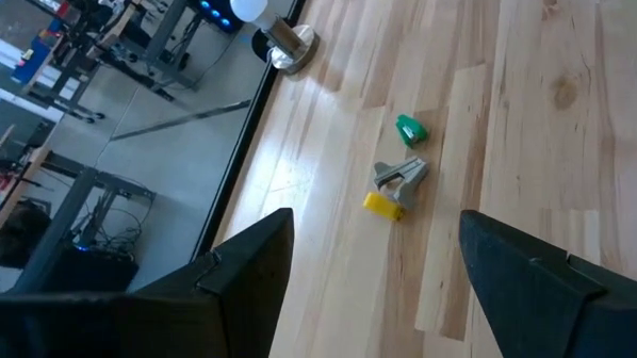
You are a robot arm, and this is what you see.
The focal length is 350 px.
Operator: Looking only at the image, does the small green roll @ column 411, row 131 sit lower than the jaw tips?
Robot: no
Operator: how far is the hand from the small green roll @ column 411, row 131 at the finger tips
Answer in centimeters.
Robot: about 28.3cm
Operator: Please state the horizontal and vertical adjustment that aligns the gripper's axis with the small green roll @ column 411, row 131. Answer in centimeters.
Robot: 6.4cm to the right, then 3.5cm down
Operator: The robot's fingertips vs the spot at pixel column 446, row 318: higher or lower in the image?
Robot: higher
